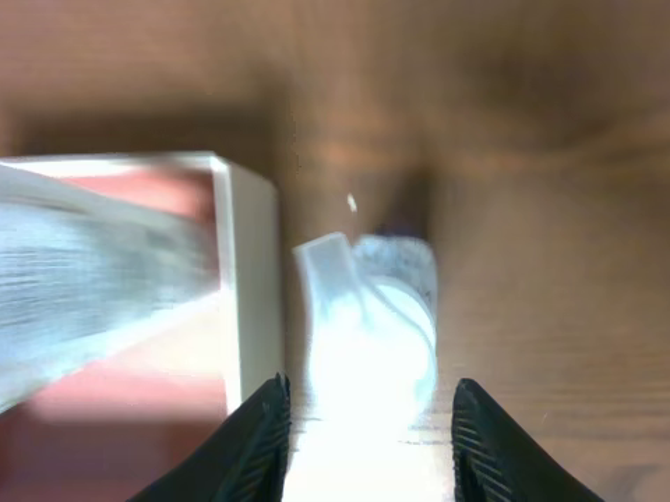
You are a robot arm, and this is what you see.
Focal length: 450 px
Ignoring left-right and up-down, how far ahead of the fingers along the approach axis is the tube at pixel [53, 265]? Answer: 4.4 centimetres.
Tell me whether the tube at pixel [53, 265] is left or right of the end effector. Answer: Left.
